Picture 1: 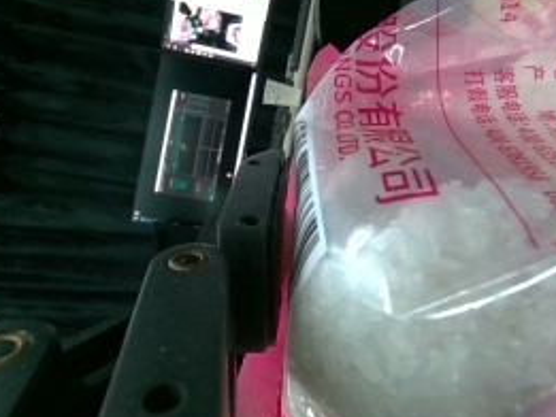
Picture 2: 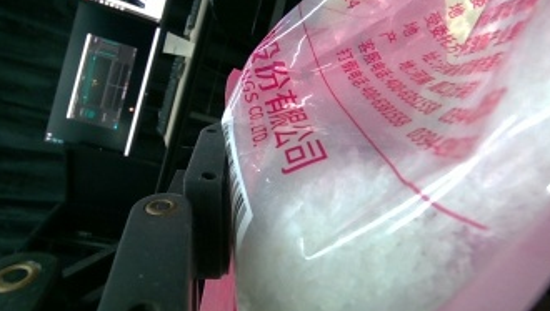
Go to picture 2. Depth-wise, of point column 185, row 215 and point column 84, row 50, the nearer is point column 185, row 215.
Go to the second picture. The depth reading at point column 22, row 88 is 1.77 m.
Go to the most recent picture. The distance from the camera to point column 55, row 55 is 1.79 m.
